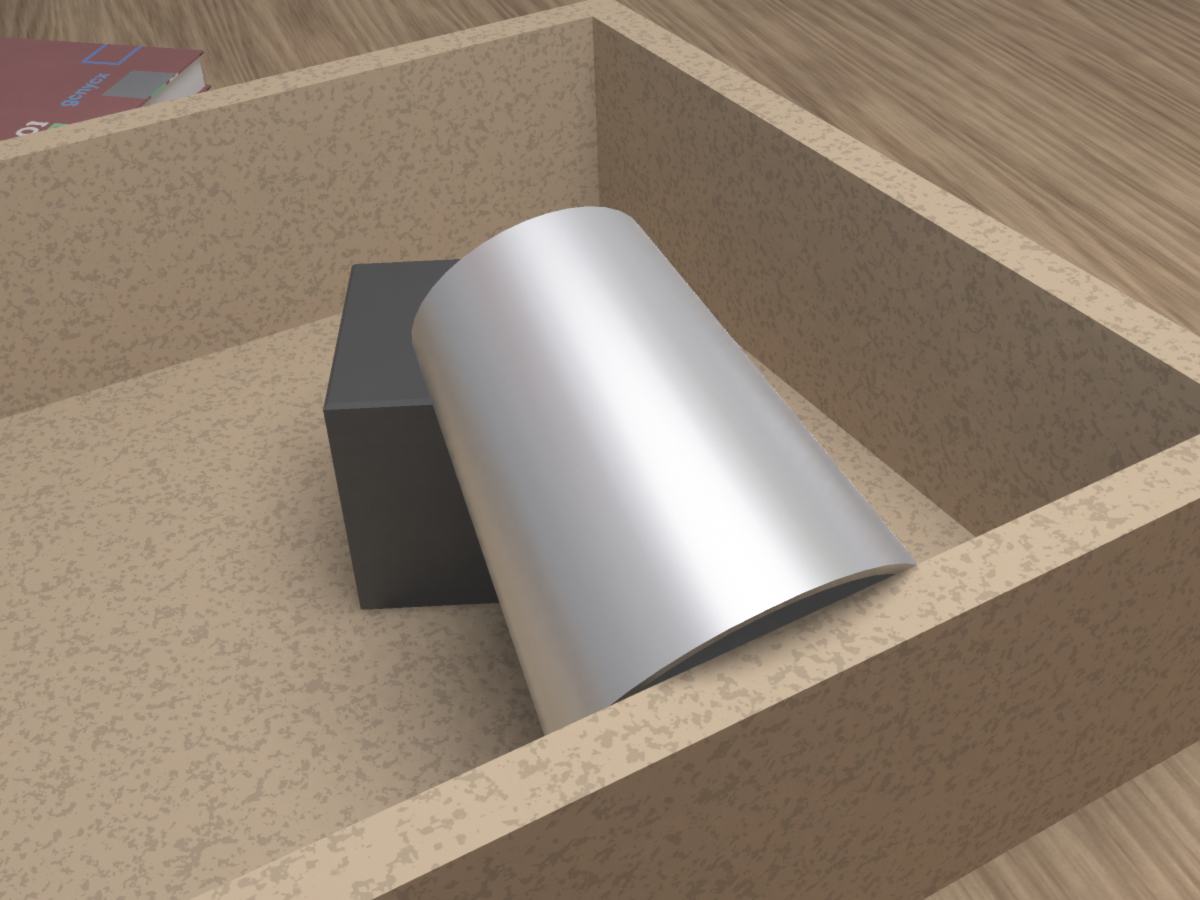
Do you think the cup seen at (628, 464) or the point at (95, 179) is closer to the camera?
the cup seen at (628, 464)
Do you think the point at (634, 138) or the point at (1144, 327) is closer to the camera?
the point at (1144, 327)
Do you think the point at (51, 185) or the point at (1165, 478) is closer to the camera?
the point at (1165, 478)
